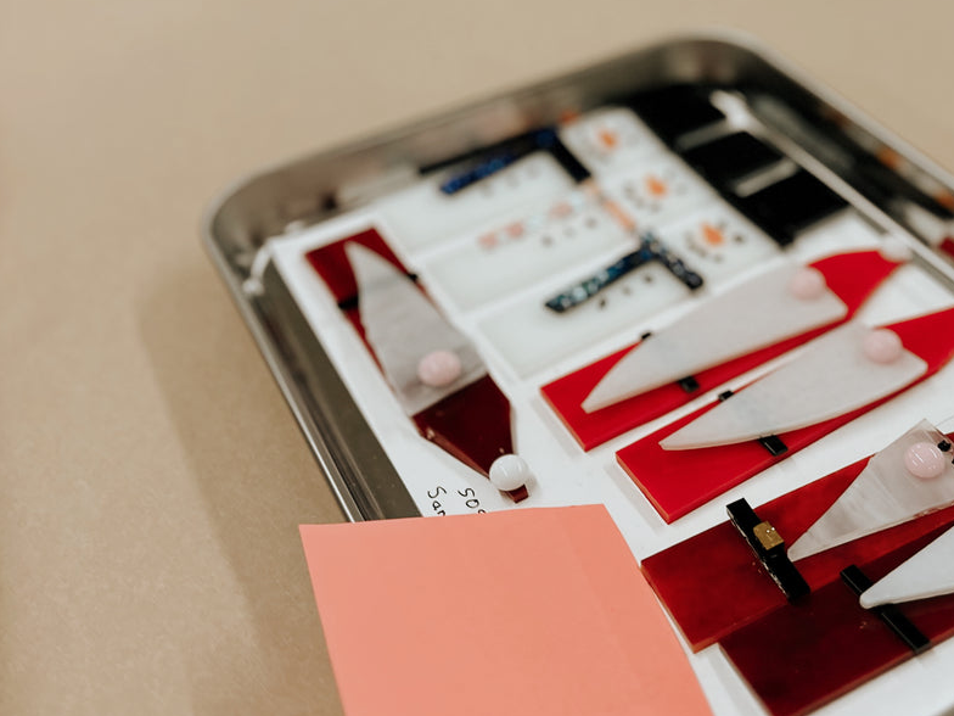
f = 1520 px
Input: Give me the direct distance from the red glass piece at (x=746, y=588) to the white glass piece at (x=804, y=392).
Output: 51 mm.
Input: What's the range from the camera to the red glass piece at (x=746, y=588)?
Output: 310 mm.
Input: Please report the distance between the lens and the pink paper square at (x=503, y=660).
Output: 300 mm.
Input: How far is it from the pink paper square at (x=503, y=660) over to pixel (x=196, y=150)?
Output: 200 mm.
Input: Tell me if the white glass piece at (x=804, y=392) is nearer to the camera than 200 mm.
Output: Nope.
